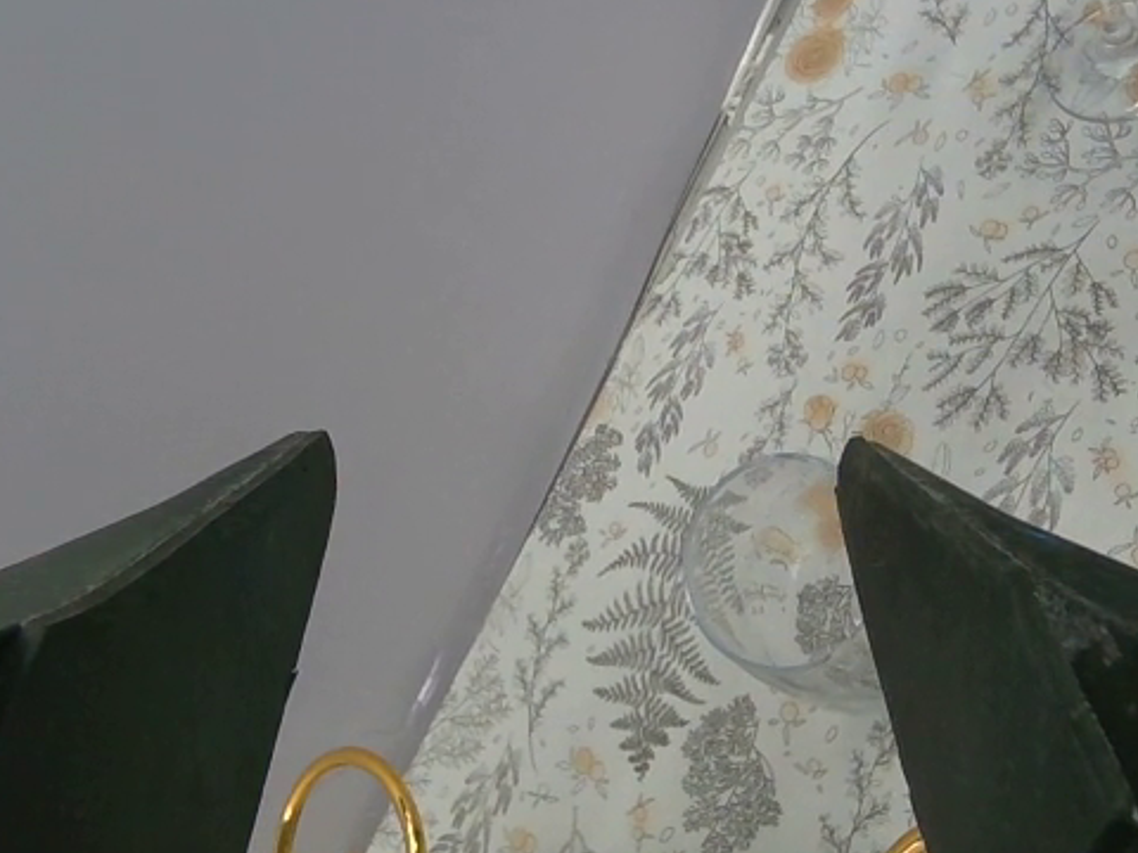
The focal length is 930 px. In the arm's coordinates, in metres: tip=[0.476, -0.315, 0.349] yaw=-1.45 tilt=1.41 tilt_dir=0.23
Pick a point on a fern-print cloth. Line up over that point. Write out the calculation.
Fern-print cloth: at (923, 261)
Going straight down, the gripper lands at: (1040, 698)
Offset right in the picture ≈ -0.011 m
Offset up in the picture ≈ 0.216 m
Picture right, in the arm's axes = (cos(yaw), sin(yaw)) = (cos(-1.45), sin(-1.45)) = (0.121, -0.993)
Picture up, in the arm's axes = (-sin(yaw), cos(yaw)) = (0.993, 0.121)
Move = offset right × picture right + offset up × picture up = -0.011 × (0.121, -0.993) + 0.216 × (0.993, 0.121) = (0.213, 0.037) m
New position = tip + move = (0.476, -0.315) + (0.213, 0.037) = (0.689, -0.278) m
Length of the move = √(0.213² + 0.037²) = 0.216 m
Lined up already (within 0.02 m)? 0.216 ≥ 0.02, so no
